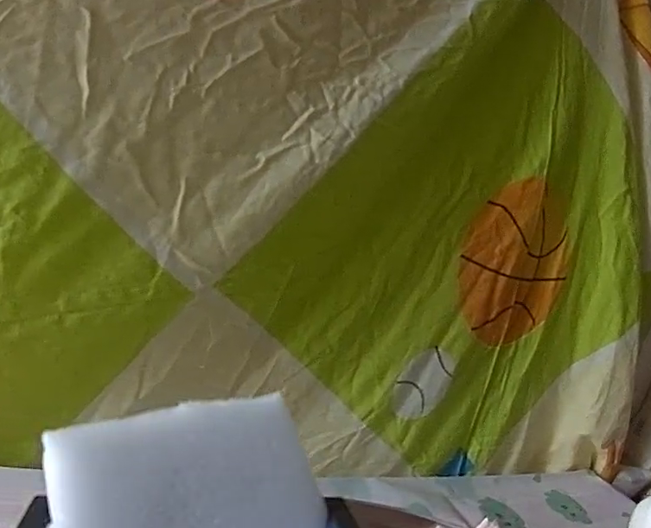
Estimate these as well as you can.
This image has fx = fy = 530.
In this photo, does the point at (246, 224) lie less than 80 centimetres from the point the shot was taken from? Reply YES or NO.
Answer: YES
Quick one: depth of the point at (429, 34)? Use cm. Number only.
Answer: 42.8
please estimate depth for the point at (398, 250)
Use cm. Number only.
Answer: 46.4
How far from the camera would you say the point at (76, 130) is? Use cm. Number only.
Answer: 34.1
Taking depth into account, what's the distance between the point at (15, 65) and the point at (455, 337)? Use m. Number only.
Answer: 0.431
